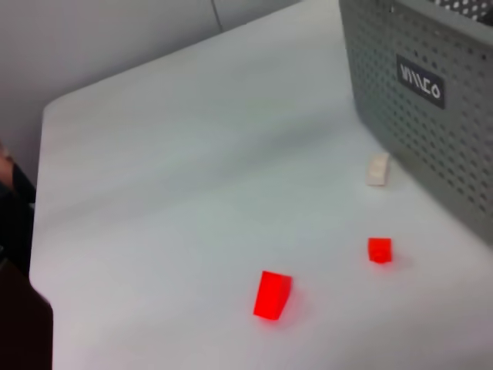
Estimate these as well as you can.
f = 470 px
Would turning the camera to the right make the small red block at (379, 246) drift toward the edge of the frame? No.
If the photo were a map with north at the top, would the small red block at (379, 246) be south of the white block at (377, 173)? Yes.
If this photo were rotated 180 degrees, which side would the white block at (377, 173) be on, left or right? Left.
